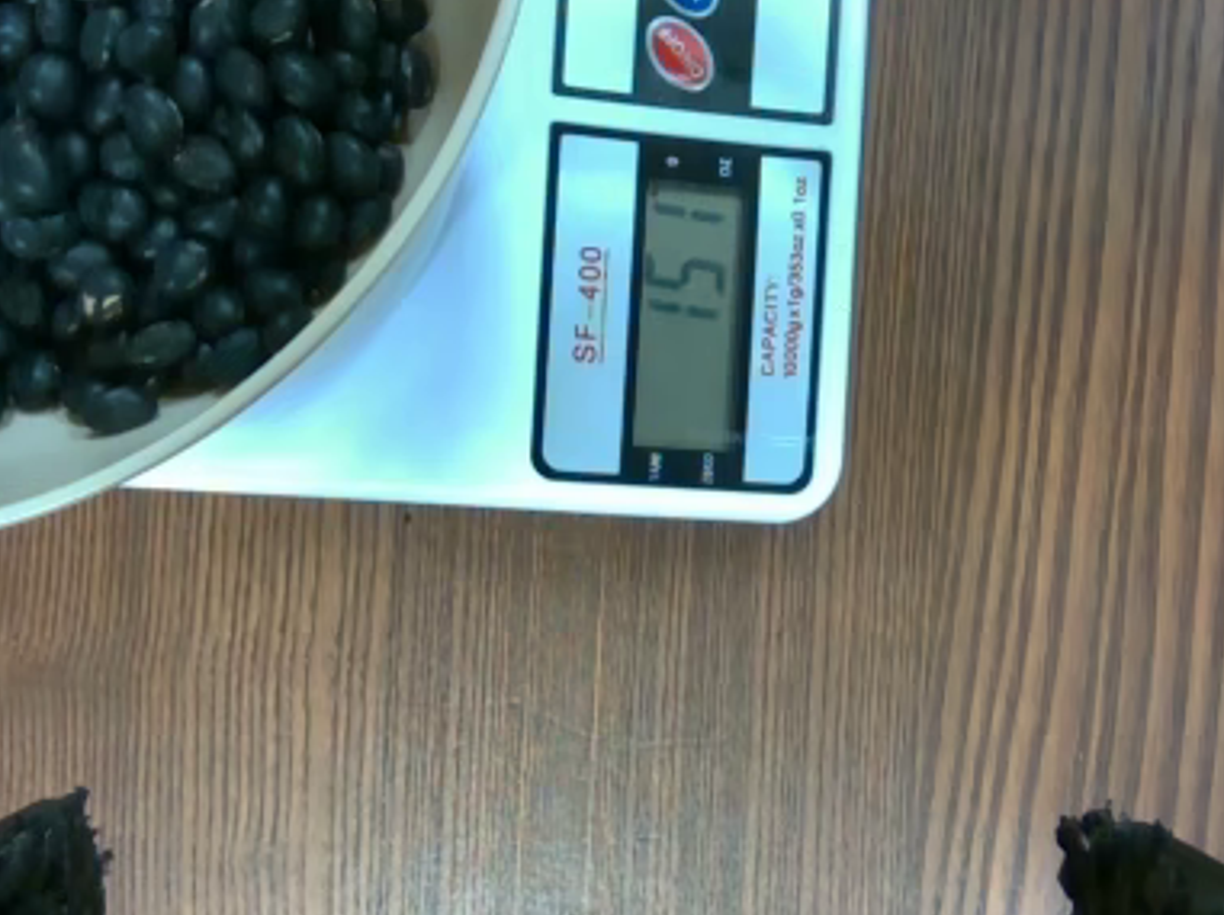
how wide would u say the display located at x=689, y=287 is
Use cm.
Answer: approx. 1.9 centimetres
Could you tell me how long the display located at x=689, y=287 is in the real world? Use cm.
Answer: approx. 5.0 centimetres
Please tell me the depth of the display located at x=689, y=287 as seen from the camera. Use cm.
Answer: approx. 20.2 centimetres
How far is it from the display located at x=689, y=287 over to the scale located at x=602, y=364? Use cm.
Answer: approx. 2.3 centimetres
